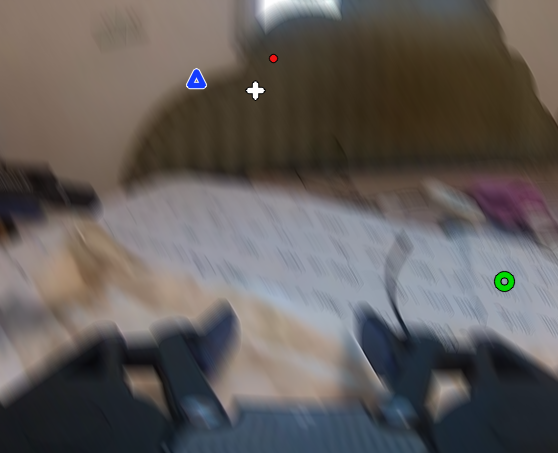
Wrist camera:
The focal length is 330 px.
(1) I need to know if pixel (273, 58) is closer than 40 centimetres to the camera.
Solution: no
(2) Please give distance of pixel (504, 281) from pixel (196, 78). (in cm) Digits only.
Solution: 95.0
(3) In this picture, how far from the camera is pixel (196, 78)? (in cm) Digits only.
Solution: 93.2
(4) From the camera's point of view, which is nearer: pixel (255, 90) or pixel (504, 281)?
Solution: pixel (504, 281)
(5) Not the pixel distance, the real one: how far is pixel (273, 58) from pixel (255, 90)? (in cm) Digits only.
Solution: 11.7
